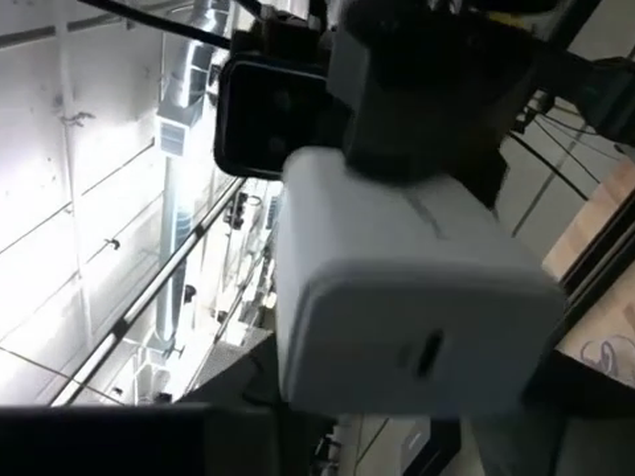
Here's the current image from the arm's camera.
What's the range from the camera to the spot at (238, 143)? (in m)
0.17

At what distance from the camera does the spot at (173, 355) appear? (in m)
4.70

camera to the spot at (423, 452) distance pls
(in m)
2.73

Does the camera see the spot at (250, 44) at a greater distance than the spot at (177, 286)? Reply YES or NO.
NO.

